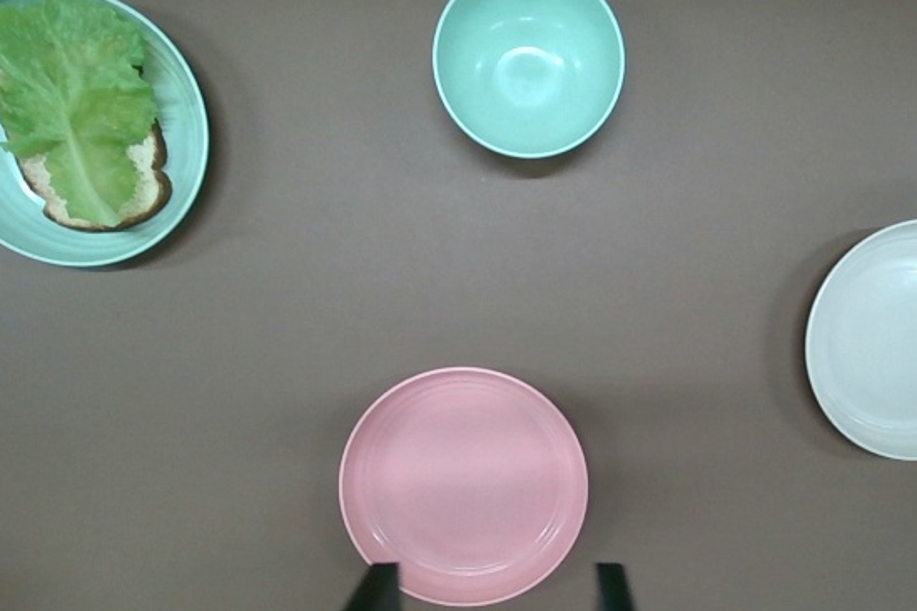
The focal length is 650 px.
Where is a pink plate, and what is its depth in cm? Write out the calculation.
Position in the image: (461, 478)
Opposite edges: (378, 401), (548, 571)
Apparent size = sqrt((548 - 378)**2 + (571 - 401)**2) = 240 px
Physical size ~ 19.5 cm
Distance = focal length * physical size / apparent size = 650 * 19.5 / 240 = 52.8 cm
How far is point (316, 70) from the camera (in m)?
0.49
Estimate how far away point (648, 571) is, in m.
0.56
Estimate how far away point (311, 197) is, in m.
0.51
